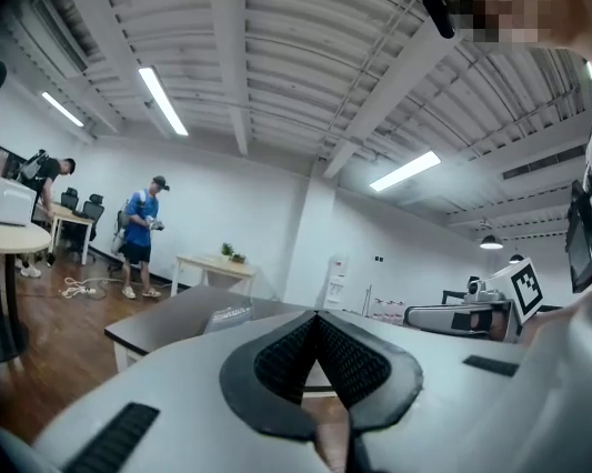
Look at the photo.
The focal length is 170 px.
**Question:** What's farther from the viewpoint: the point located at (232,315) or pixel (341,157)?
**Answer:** pixel (341,157)

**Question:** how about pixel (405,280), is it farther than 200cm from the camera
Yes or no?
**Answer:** yes

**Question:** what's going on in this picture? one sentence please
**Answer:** a wide-angle view from a gripper shows a white-walled room with a wooden floor, several tables, and two people standing on the left, one in a blue shirt and one in dark clothes bending over a table.

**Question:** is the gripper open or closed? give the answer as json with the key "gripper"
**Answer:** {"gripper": "closed"}

